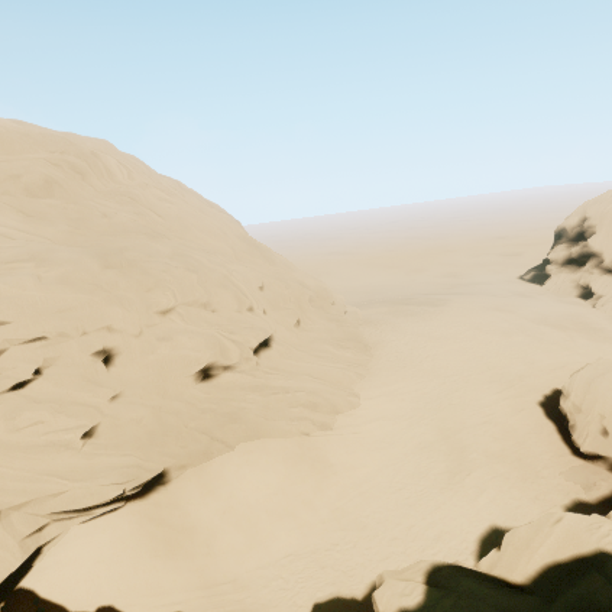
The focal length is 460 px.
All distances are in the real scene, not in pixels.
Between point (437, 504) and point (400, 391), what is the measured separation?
413 inches

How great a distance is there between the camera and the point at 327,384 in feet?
104

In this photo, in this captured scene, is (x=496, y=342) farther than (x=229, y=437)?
Yes

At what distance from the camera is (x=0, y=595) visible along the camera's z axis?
17252mm

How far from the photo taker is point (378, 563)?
68.6ft

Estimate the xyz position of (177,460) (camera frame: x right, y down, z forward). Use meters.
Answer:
(-6.20, 7.65, 22.53)

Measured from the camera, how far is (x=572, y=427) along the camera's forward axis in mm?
27594

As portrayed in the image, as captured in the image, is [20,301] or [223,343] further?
[223,343]

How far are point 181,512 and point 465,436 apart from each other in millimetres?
17658

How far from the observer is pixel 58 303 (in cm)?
2230

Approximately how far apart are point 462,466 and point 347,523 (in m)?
7.95

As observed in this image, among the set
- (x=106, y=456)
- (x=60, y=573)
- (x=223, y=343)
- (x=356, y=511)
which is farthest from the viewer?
(x=223, y=343)

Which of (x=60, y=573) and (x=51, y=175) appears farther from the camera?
(x=51, y=175)

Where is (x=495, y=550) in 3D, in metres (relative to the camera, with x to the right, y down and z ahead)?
(4.06, 5.24, 9.01)

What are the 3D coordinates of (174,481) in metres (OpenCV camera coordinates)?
(-6.46, 8.78, 22.83)

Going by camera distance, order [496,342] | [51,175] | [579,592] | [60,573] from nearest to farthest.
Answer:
1. [579,592]
2. [60,573]
3. [51,175]
4. [496,342]

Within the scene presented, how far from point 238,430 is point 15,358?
10.6 metres

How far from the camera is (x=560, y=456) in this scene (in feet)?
87.9

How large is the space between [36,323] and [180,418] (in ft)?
25.2

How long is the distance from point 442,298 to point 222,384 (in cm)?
3881

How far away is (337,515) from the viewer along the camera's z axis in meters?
23.6

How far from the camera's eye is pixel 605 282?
6634 cm

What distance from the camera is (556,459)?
26.6 meters
